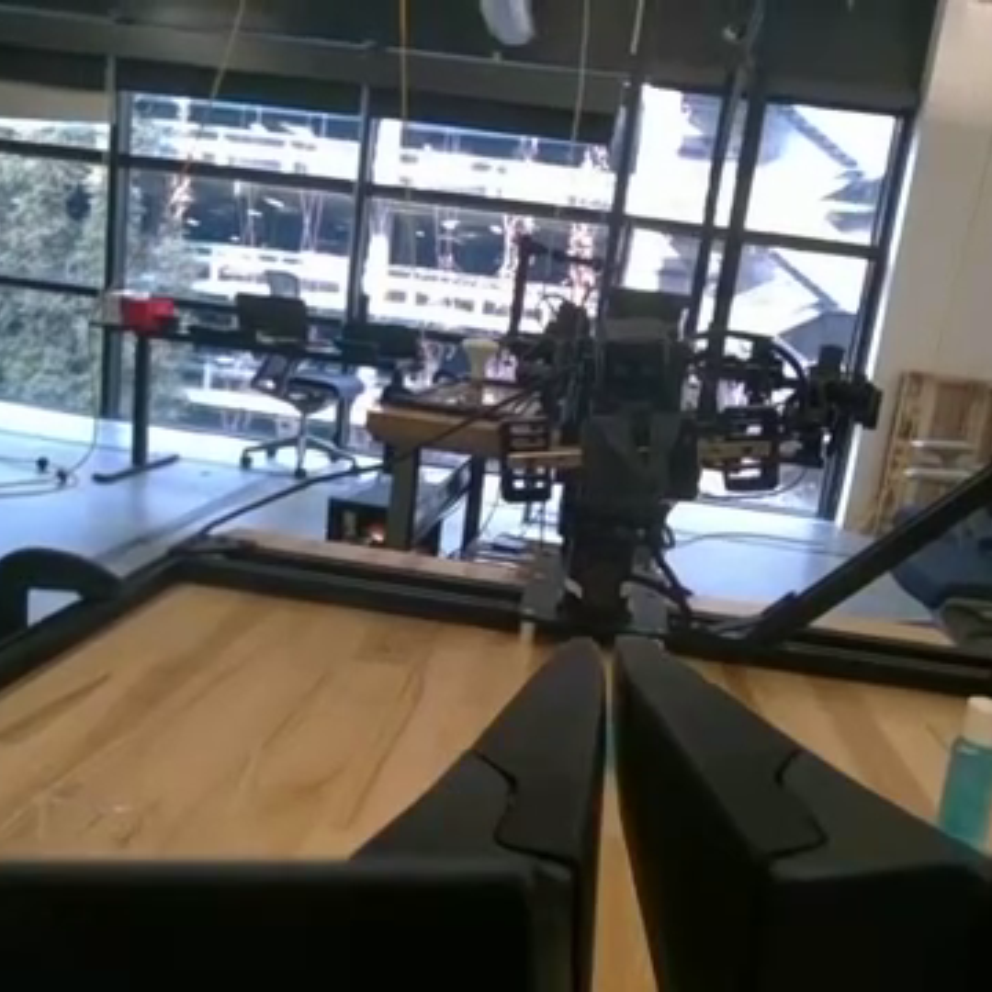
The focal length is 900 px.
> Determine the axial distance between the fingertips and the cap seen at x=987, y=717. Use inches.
12.2 in
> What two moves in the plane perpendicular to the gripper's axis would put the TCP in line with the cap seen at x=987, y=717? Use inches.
9.1 in right, 8.4 in down
